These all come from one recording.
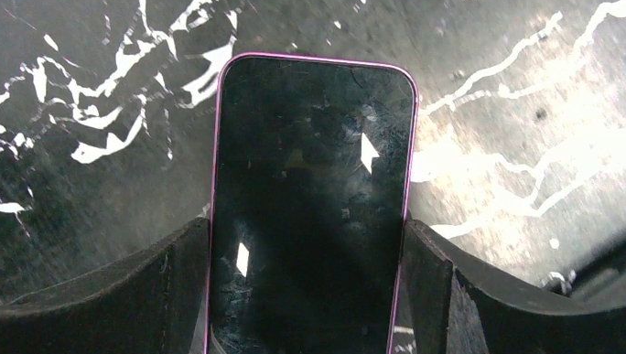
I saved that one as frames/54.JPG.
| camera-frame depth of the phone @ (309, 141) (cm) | 14.3 |
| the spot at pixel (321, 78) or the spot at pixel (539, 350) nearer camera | spot at pixel (539, 350) |
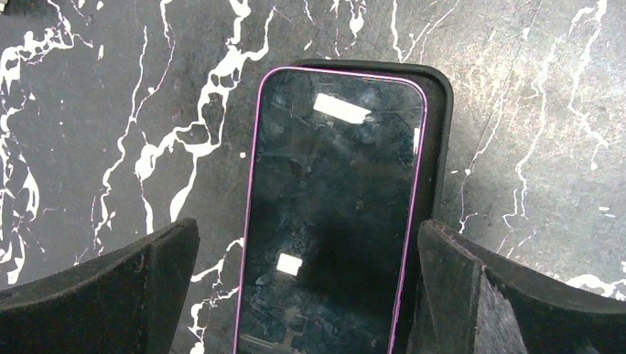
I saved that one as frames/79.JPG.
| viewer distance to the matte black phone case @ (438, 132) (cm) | 16.6 |
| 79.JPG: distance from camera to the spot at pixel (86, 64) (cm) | 22.0 |
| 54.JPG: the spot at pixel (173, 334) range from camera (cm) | 11.0 |
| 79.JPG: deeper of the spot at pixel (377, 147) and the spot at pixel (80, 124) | spot at pixel (80, 124) |
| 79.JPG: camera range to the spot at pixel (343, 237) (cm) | 16.8 |
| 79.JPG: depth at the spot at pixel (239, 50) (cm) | 19.1 |
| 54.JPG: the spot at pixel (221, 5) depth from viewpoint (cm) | 14.9 |
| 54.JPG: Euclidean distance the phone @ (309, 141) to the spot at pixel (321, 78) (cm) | 2.3 |
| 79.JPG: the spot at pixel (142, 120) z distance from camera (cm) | 21.4 |
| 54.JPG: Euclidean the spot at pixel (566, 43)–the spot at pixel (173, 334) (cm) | 16.0 |
